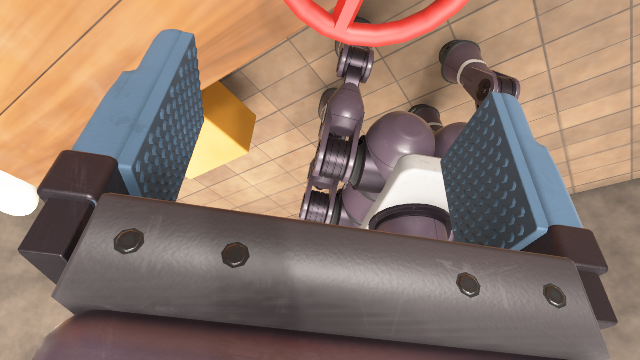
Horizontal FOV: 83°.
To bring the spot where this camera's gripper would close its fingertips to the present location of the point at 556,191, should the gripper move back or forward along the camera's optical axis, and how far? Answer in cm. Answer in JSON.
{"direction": "back", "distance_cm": 3.3}

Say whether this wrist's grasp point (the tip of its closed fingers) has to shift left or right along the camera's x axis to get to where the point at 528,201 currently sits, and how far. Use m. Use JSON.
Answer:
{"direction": "right", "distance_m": 0.048}

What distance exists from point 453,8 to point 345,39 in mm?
56

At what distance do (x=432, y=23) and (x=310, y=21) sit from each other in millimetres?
63

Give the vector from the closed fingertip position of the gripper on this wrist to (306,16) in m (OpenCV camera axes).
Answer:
(-0.013, -0.058, 0.058)

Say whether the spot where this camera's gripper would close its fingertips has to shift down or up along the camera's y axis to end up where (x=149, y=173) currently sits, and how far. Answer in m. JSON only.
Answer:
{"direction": "down", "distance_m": 0.024}

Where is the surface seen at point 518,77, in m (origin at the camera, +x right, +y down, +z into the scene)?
(0.670, -0.346, 1.222)

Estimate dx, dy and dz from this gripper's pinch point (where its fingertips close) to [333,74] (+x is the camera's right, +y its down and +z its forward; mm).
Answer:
(41, -339, 1123)

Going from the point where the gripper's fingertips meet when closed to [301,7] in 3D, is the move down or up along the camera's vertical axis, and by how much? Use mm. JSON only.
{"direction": "up", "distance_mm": 61}

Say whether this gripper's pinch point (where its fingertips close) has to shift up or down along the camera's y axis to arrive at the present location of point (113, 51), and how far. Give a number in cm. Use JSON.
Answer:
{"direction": "up", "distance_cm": 8.1}

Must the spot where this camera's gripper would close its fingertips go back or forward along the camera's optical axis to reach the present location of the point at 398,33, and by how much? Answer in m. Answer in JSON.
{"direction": "forward", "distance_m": 0.064}

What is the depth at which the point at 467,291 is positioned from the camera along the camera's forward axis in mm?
67

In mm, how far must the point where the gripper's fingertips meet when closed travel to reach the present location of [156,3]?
213

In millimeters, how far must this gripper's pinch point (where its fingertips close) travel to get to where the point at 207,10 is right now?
193

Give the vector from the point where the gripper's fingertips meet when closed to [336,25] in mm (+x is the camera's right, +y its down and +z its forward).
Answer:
(3, -55, 62)

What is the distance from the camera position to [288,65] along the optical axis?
48.49 inches

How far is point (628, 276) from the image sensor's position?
4.779ft

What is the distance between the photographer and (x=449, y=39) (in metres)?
1.123

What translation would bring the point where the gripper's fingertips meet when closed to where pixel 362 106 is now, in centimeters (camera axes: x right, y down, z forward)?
(9.1, -14.2, 69.7)
